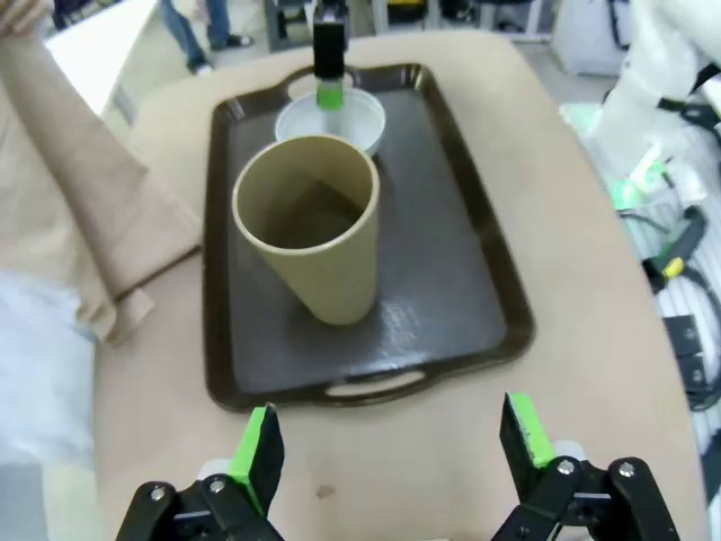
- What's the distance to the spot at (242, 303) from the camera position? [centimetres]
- Somewhere near 37.9 centimetres.
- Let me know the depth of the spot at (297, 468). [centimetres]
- The depth is 31.9 centimetres.
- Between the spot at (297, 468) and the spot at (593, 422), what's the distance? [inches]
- Somewhere around 10.4 inches.
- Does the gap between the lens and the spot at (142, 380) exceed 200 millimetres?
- Yes
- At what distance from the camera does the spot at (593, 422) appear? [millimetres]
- Depth: 317 millimetres.
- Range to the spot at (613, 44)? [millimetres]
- Roughly 1515 millimetres from the viewpoint.
